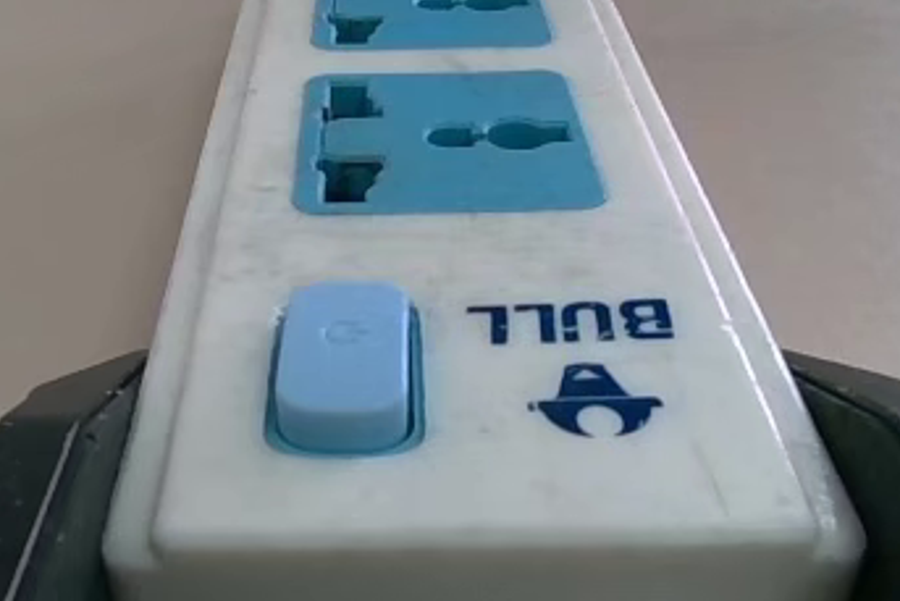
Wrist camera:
The real-world width of the blue switch is close to 1.1 cm.
